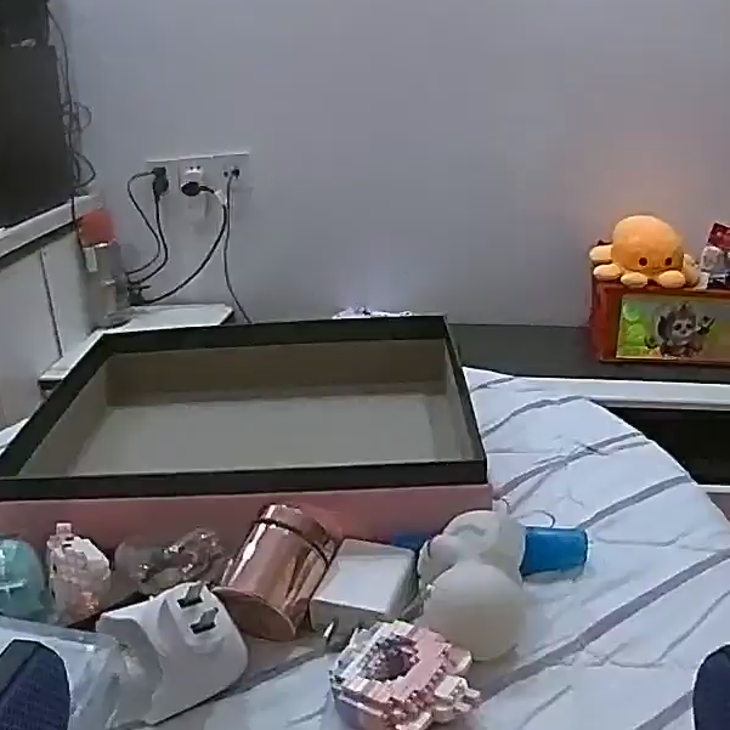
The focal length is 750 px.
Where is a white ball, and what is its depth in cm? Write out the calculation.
Pixel: (474, 606)
Edge pixels: (432, 583), (521, 633)
Apparent size = √((521 − 432)² + (633 − 583)²) = 102 px
Physical size ≈ 4.6 cm
Depth = focal length × physical size ÷ apparent size = 750 × 4.6 ÷ 102 = 33.8 cm
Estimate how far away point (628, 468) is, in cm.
46.9
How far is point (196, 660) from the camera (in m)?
0.298
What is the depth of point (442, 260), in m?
1.593
